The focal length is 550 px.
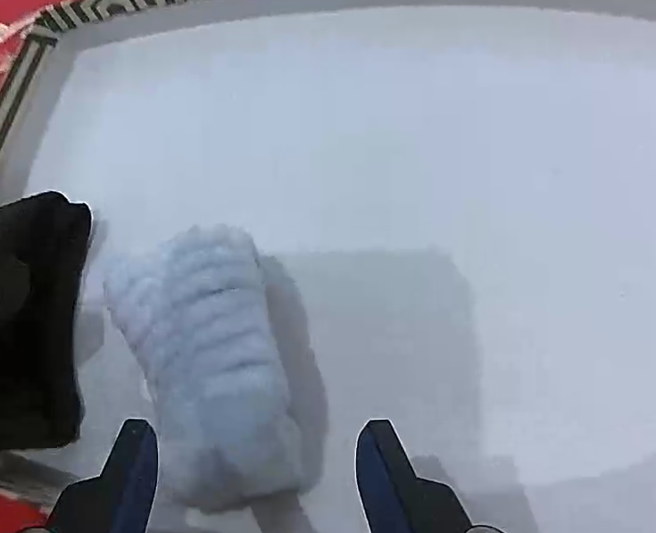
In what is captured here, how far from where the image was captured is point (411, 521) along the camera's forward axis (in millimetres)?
79

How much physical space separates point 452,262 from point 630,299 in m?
0.063

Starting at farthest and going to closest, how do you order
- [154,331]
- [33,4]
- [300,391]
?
[33,4], [300,391], [154,331]

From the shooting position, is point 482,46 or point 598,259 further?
point 482,46

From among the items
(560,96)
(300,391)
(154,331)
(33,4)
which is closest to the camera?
(154,331)

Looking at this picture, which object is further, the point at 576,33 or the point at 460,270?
the point at 576,33

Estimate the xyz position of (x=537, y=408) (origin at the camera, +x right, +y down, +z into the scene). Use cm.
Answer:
(6.5, 4.2, 15.6)

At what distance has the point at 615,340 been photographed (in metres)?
0.159

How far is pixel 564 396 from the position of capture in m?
0.156

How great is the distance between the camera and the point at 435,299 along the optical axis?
0.578 feet

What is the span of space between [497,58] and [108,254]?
17.8 cm

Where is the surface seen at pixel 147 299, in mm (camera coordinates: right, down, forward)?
(-52, 9, 153)

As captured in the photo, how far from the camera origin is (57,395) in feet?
0.575

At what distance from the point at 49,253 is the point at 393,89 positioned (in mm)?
150

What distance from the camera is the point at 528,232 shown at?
0.178 metres

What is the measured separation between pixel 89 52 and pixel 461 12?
0.636ft

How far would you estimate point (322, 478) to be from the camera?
16.1 cm

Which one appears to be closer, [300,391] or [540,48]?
[300,391]

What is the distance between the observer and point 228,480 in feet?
0.451

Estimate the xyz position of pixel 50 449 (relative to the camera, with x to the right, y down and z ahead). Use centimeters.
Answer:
(-10.4, 6.9, 18.1)

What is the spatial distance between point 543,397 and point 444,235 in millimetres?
63

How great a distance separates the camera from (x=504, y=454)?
153 millimetres

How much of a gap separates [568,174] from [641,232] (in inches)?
1.32
